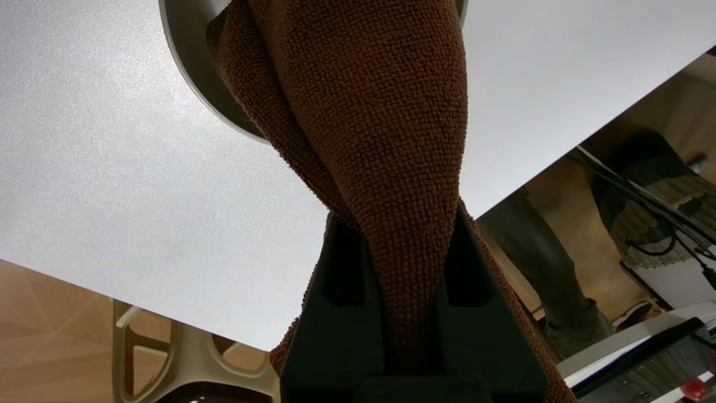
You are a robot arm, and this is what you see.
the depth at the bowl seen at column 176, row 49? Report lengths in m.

0.137m

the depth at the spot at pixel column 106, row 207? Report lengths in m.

0.226m

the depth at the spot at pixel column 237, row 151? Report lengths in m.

0.237m

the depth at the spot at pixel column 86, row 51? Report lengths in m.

0.179m

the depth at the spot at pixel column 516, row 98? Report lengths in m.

0.292m

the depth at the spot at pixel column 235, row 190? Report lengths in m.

0.253m

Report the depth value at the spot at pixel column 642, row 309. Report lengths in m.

2.869m

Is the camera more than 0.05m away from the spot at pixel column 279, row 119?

yes

